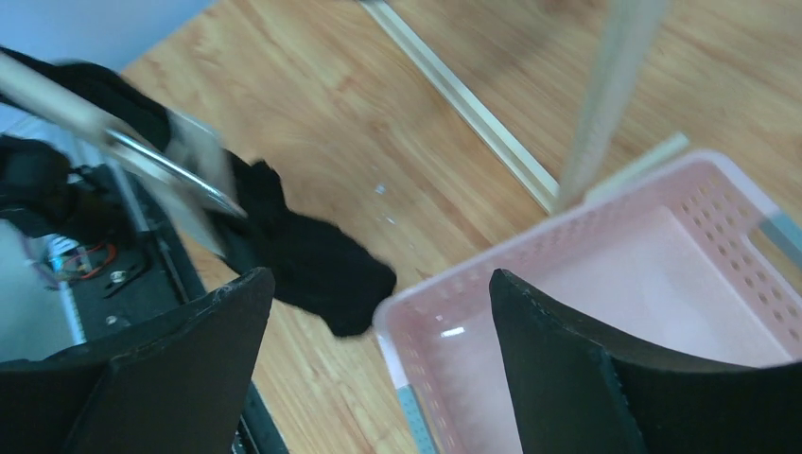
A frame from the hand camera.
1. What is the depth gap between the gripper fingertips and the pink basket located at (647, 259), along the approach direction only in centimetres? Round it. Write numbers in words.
thirteen centimetres
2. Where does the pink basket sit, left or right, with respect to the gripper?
right
